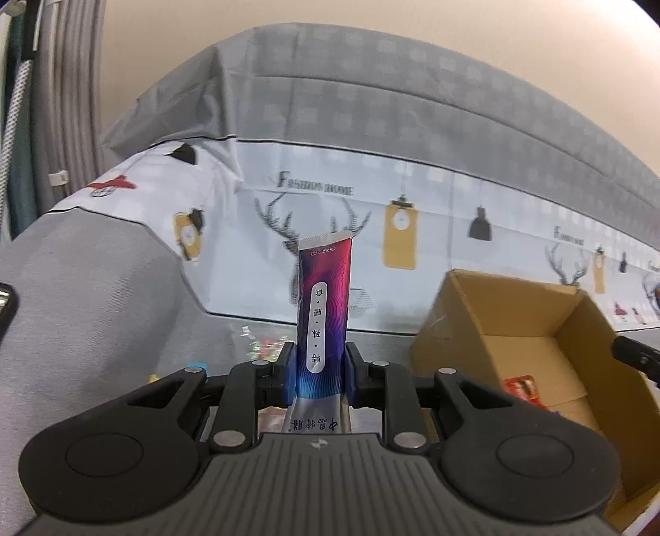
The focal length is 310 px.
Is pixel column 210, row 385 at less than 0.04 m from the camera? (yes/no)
no
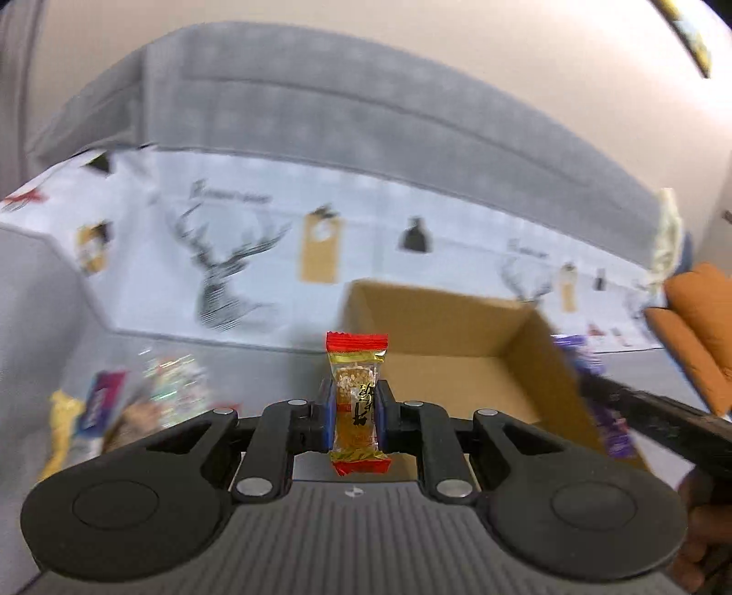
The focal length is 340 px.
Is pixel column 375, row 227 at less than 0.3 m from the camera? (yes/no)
no
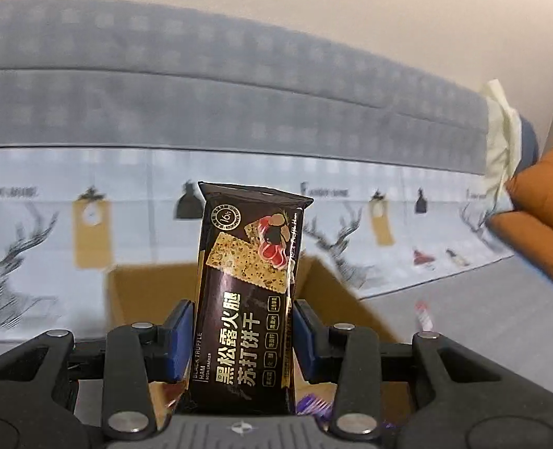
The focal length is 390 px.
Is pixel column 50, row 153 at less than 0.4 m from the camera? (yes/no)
no
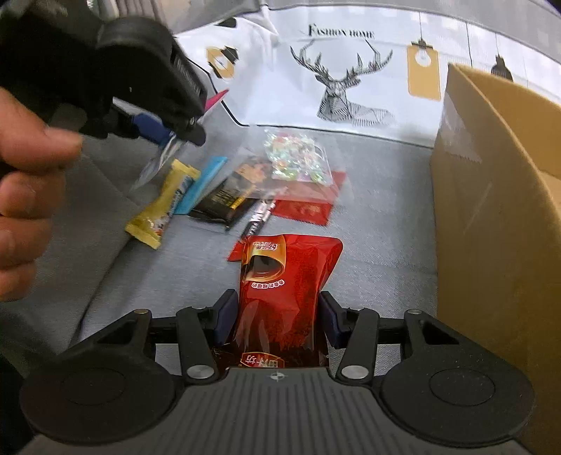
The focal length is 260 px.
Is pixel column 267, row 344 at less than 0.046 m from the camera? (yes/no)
no
